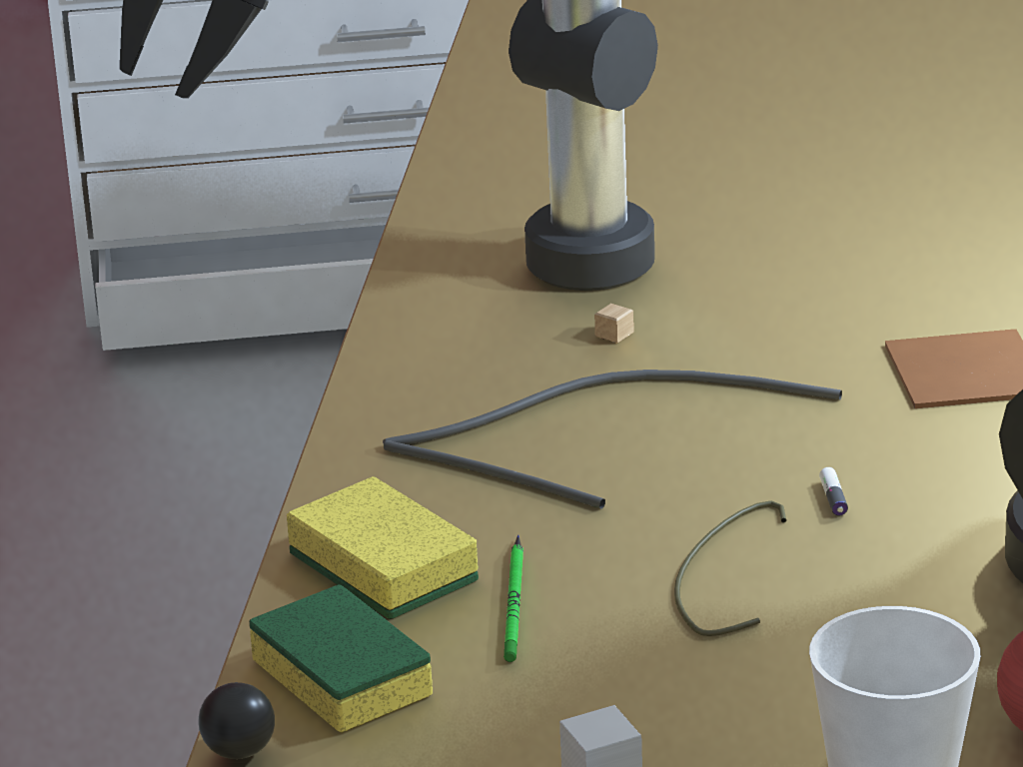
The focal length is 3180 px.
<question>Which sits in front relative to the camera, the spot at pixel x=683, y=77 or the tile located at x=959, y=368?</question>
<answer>tile located at x=959, y=368</answer>
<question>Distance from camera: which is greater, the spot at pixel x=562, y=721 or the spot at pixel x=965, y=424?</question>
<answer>spot at pixel x=965, y=424</answer>
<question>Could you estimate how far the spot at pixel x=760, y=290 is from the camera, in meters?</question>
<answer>2.27</answer>
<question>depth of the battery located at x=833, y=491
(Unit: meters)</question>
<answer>1.99</answer>
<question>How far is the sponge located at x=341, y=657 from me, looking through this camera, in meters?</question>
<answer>1.82</answer>
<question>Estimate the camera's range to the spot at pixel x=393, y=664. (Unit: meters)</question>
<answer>1.81</answer>
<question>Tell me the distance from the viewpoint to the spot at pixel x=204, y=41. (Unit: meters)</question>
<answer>1.92</answer>
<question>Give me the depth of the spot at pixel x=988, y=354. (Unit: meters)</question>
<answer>2.16</answer>
